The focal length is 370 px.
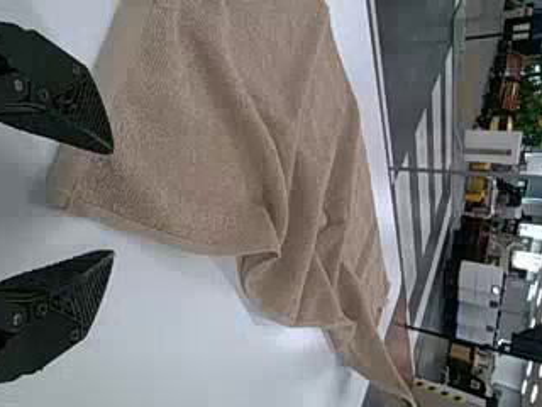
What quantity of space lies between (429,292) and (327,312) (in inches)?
275.17

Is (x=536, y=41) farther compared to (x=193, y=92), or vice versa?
(x=536, y=41)

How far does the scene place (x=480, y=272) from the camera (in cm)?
771.8

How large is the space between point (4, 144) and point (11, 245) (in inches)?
2.05

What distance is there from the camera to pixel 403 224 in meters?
4.557

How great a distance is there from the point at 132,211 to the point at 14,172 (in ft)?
0.232

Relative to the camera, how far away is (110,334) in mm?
239

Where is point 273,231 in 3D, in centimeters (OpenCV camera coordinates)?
(0.2, 2.6, 33.9)

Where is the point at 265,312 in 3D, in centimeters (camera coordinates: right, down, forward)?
(-0.7, 11.6, 39.1)

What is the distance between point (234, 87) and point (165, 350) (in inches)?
8.42

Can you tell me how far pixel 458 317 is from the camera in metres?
8.326

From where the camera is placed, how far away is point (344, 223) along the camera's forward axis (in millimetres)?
485

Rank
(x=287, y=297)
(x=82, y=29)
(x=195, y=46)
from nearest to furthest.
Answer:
1. (x=82, y=29)
2. (x=195, y=46)
3. (x=287, y=297)

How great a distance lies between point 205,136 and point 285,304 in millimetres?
203

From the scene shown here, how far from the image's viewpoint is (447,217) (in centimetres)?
760.6

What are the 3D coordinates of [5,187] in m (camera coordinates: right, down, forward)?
(-0.136, -0.008, 0.177)

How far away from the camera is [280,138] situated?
1.138ft

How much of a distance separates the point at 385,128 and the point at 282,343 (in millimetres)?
3274

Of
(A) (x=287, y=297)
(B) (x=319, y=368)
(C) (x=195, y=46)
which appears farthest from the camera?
(B) (x=319, y=368)

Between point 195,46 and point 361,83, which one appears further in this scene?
point 361,83

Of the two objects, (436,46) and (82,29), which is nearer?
(82,29)

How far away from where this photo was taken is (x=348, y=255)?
1.851 ft

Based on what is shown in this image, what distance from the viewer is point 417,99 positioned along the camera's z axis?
175.13 inches
